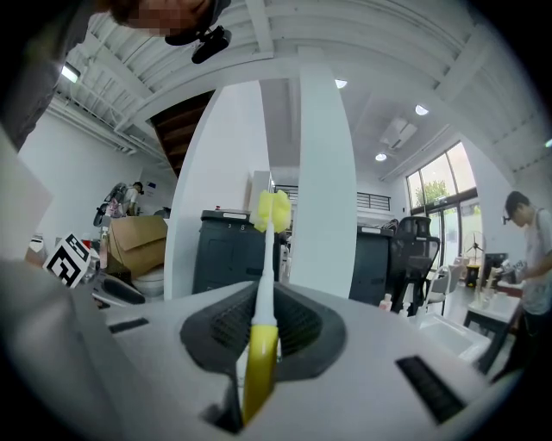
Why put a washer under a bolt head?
It spreads the clamping load and protects the surface underneath.
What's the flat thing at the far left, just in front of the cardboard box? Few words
A black-and-white square marker
For the log: distance between the brush at column 261, row 332 and the spot at pixel column 310, row 203? No need to be exact.
The actual distance between the brush at column 261, row 332 and the spot at pixel column 310, row 203 is close to 40 centimeters.
Taking depth into account, what's the distance between the spot at pixel column 218, row 169 and the spot at pixel column 216, row 272? No need to be exact.
The segment joining the spot at pixel column 218, row 169 and the spot at pixel column 216, row 272 has a length of 96 centimeters.
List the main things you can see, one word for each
People, box, chair, window, pillar, table
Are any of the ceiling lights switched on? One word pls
Yes
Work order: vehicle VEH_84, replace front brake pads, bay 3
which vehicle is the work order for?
The work order is for vehicle VEH_84.
Measure the spot at pixel column 253, row 123 to the spot at pixel column 164, row 182, straight line. No need to be exact.
Measured point to point, the spot at pixel column 253, row 123 and the spot at pixel column 164, row 182 are 296 centimeters apart.
